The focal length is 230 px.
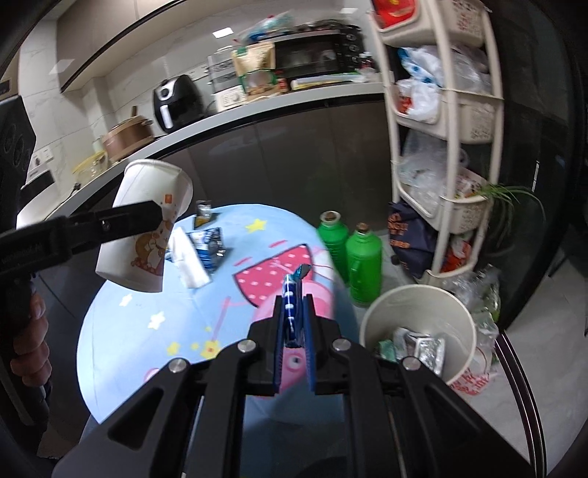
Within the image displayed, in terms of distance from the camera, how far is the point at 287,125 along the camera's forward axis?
0.82 m

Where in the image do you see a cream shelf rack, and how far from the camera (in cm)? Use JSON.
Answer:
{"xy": [440, 128], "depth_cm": 41.8}

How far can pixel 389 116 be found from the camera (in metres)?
0.64

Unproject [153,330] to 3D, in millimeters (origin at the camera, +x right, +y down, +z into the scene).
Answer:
(-227, 138, 291)

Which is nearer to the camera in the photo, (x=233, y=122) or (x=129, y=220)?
(x=129, y=220)

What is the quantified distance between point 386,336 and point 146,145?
132.3 cm

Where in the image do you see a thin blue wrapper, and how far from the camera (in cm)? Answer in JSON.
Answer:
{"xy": [291, 294], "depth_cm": 11.7}

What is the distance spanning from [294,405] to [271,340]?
170 mm

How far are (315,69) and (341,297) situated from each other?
3.746 feet

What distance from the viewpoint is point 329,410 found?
17.7 centimetres

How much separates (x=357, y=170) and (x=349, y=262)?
446mm

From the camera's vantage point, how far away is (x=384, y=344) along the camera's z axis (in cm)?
38.3

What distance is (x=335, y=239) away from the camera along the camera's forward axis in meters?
0.83

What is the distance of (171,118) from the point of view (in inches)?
32.99

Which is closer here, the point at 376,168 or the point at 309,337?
the point at 309,337

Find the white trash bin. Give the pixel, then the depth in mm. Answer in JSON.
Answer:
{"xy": [419, 305], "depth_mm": 376}

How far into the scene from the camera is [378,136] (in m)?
0.87

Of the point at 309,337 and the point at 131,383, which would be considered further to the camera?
the point at 131,383

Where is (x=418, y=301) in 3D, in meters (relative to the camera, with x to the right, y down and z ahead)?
(0.235, 0.109, 0.372)

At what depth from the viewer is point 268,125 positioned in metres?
0.82
